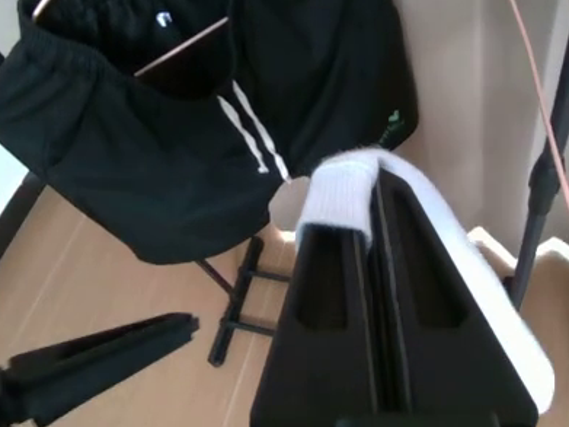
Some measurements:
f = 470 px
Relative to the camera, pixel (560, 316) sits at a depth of 1184 mm.
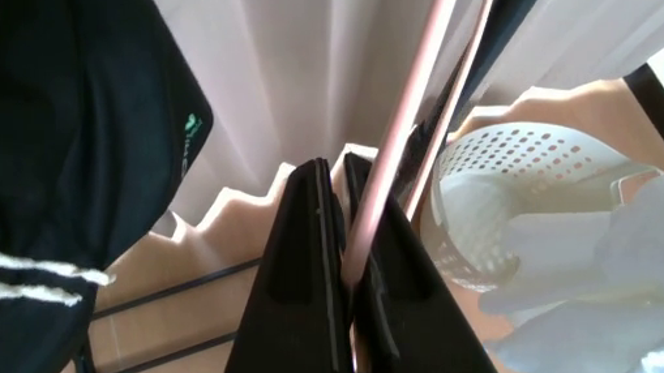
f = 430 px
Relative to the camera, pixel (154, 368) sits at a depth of 1091 mm.
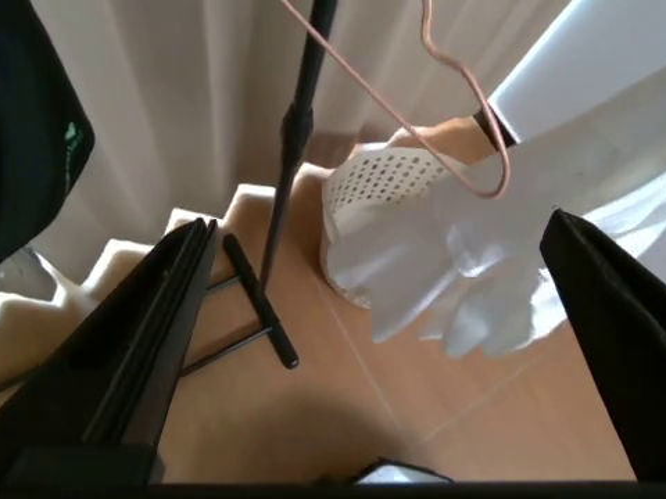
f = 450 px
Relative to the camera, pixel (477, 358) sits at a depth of 1339 mm.
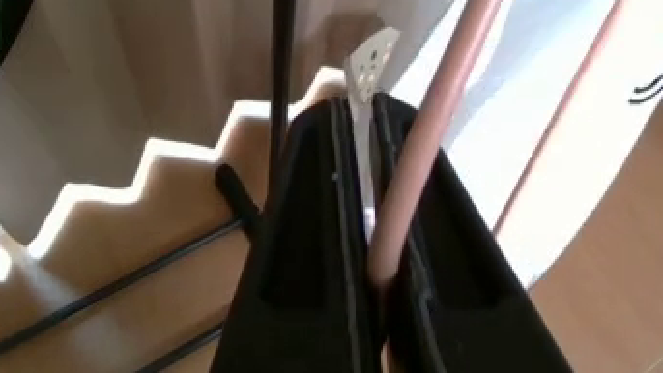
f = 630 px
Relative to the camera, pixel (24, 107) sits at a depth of 950 mm.
